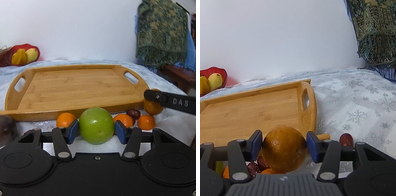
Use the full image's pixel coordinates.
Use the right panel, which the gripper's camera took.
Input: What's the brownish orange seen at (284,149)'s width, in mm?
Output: Approximately 40 mm.
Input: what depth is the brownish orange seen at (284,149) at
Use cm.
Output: The brownish orange seen at (284,149) sits about 11.5 cm away.
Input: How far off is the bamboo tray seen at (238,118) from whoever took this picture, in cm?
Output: Maybe 33.5 cm.
